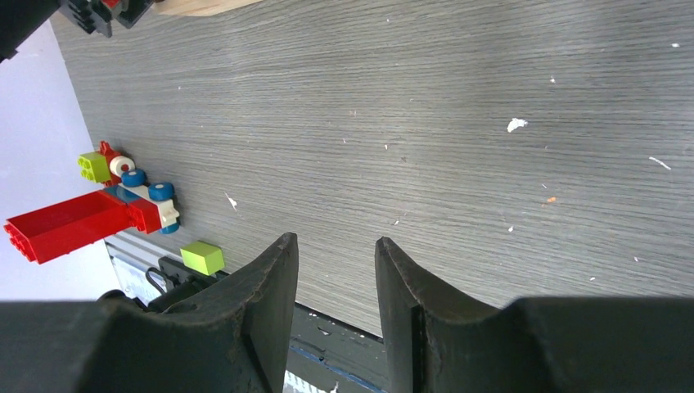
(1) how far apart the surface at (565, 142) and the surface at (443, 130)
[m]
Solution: Somewhere around 0.066 meters.
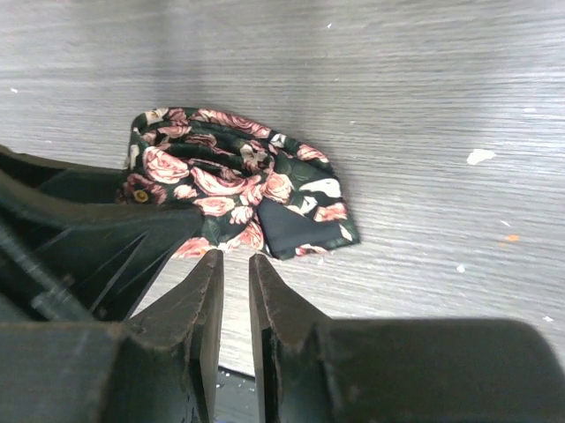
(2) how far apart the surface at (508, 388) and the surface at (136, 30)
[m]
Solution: Somewhere around 0.251 meters.
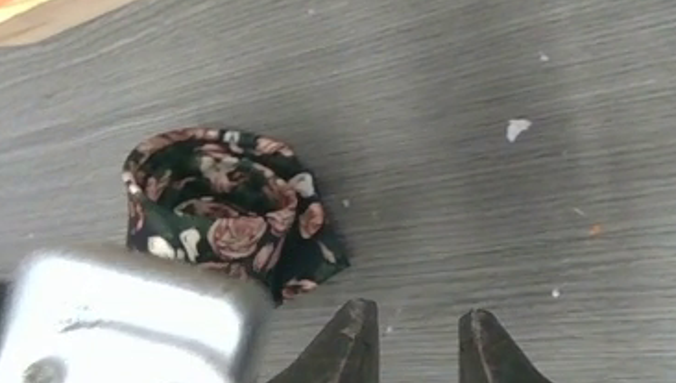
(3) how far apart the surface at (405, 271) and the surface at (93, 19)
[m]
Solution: Somewhere around 0.192 meters.
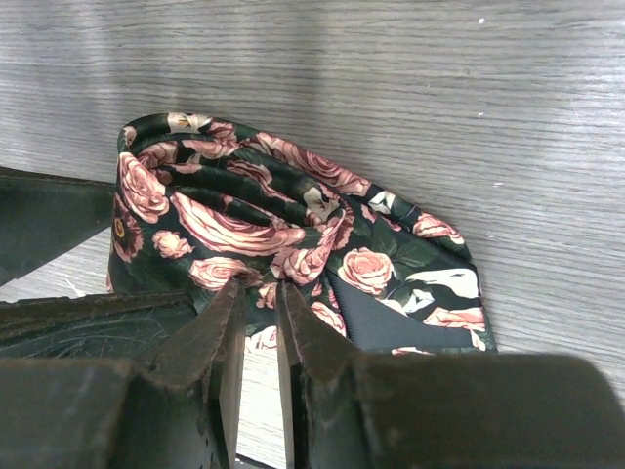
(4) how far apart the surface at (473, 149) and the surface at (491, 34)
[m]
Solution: Somewhere around 0.033 meters.
